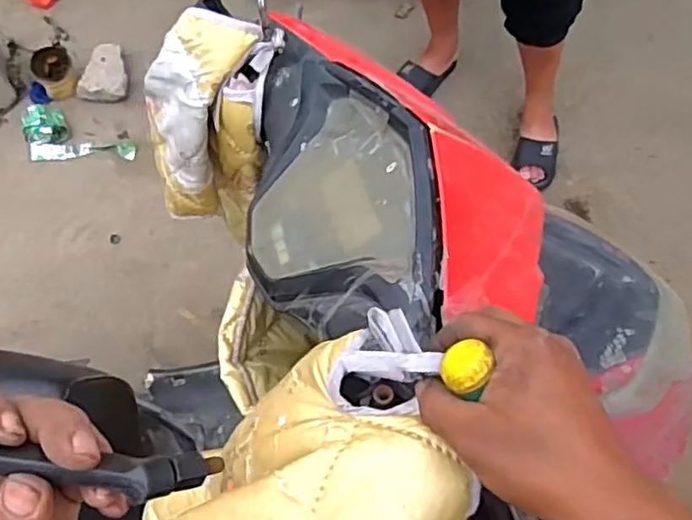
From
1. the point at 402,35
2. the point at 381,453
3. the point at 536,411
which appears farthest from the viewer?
the point at 402,35

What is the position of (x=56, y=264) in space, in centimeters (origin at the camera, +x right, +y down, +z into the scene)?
(-65.3, 1.0, 140.7)

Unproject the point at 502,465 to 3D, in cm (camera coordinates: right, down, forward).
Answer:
(7.6, 10.0, 32.4)

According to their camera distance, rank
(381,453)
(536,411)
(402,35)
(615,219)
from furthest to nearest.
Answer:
(402,35)
(615,219)
(381,453)
(536,411)

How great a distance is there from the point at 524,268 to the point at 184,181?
34.7cm

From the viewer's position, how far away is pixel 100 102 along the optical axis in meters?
1.50

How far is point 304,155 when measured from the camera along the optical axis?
52.5cm

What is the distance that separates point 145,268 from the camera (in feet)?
4.61

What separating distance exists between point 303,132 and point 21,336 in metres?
1.09

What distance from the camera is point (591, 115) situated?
1340 mm

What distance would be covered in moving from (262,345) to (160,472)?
448mm

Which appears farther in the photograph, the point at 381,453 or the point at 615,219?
the point at 615,219

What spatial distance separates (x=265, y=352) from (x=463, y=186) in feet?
1.12

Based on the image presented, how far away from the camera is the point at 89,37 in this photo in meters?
1.58

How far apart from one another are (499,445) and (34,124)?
1445mm

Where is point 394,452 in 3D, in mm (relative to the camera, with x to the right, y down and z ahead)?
(26, 108, 365)

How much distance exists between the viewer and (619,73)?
4.440 feet

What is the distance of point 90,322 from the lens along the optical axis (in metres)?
1.36

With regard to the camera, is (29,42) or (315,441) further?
(29,42)

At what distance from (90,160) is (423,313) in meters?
1.28

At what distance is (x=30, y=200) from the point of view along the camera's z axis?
146.8 centimetres

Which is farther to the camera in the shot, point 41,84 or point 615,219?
point 41,84

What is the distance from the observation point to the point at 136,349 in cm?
128.7
